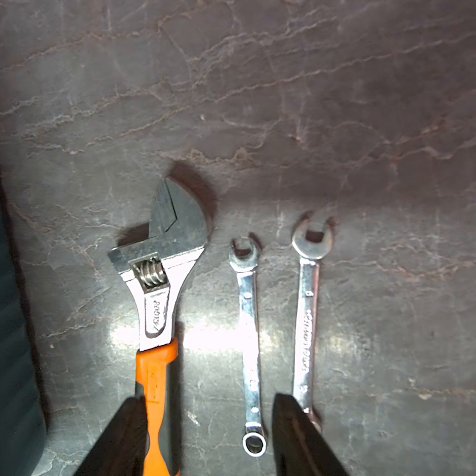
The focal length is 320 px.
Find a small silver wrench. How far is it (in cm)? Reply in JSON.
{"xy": [244, 264], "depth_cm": 16.8}
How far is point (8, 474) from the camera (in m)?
0.162
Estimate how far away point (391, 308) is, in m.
0.163
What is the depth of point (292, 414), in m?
0.084
